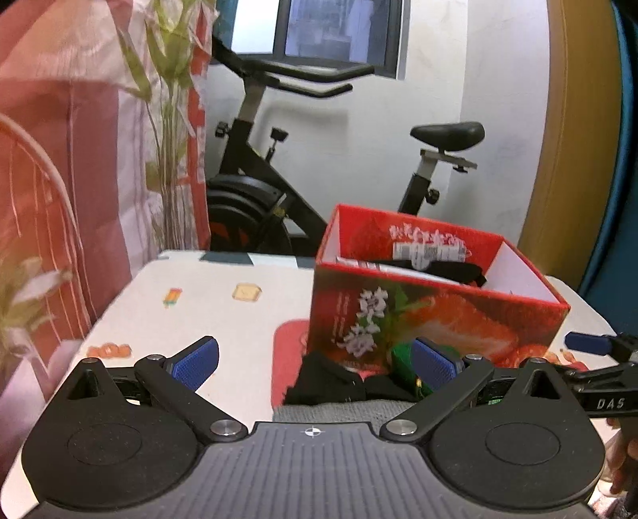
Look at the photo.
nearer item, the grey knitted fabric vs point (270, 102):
The grey knitted fabric.
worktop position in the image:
(191, 315)
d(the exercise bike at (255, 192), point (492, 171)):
794 millimeters.
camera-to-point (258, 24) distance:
989 millimeters.
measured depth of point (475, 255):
470 millimeters.
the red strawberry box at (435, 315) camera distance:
284 millimeters.
